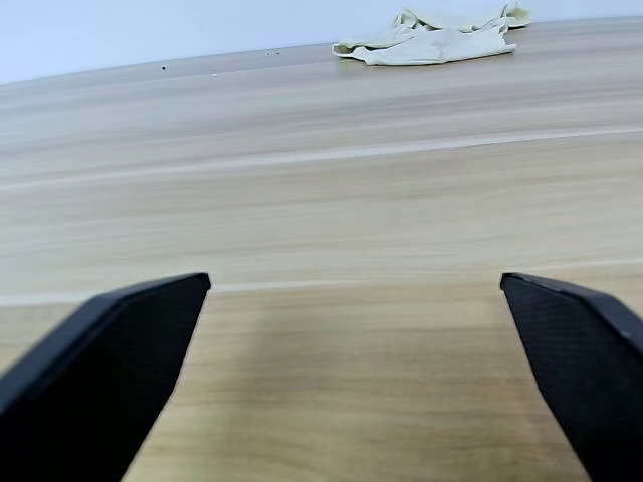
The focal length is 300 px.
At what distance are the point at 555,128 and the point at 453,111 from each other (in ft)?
0.245

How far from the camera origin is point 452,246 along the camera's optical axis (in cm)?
14.3

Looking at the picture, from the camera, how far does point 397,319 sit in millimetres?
118

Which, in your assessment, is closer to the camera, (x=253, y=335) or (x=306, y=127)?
(x=253, y=335)

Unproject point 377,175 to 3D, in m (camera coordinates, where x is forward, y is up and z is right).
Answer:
(0.196, 0.051, 0.032)

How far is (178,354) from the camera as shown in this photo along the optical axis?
0.080 meters

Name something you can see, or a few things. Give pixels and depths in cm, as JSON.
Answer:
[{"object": "crumpled pale cloth", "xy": [432, 35], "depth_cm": 40.4}]

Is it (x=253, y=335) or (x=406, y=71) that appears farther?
(x=406, y=71)

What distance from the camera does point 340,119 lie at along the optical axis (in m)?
0.269

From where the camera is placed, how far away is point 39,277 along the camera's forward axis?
0.529 ft

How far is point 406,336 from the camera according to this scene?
11.2cm

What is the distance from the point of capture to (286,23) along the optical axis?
0.504 meters

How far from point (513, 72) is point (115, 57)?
0.649 metres

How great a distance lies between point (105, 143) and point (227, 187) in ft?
0.574

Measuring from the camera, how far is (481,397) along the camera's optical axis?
0.095m

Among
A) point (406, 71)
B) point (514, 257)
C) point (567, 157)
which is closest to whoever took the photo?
point (514, 257)

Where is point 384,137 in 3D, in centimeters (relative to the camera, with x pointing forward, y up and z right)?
(23.4, 9.1, 4.4)
